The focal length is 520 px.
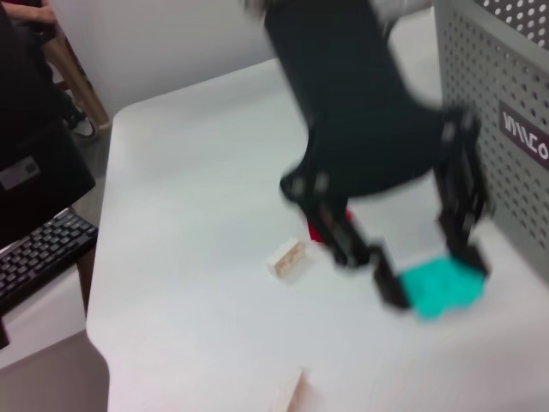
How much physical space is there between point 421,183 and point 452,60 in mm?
115

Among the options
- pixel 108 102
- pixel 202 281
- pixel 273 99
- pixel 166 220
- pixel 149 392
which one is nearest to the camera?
pixel 149 392

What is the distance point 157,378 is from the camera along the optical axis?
361mm

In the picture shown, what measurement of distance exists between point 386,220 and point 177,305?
0.179 meters

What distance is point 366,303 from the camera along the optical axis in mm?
362

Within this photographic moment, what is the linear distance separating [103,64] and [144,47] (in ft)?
0.207

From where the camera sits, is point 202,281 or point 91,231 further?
point 91,231

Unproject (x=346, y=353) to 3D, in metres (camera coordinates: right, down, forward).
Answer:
(0.043, 0.093, 0.336)

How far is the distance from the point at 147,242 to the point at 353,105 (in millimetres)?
310

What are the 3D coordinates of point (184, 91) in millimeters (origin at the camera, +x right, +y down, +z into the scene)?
(-129, -159, 701)

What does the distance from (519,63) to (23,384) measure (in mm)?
687

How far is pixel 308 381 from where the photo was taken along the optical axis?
1.077 ft

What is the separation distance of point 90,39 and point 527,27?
0.537 metres

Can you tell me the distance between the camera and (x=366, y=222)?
421 millimetres

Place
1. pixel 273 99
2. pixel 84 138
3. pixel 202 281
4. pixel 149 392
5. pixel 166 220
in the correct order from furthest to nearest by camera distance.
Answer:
pixel 84 138
pixel 273 99
pixel 166 220
pixel 202 281
pixel 149 392

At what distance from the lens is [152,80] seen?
746 millimetres

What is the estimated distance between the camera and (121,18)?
690 millimetres

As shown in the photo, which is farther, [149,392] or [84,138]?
[84,138]

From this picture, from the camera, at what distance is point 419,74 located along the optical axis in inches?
22.42

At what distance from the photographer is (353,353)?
335 mm

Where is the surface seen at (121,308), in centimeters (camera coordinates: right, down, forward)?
(-12.8, 8.0, 42.3)

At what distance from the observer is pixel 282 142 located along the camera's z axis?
0.542 meters

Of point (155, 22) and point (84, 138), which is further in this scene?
point (84, 138)
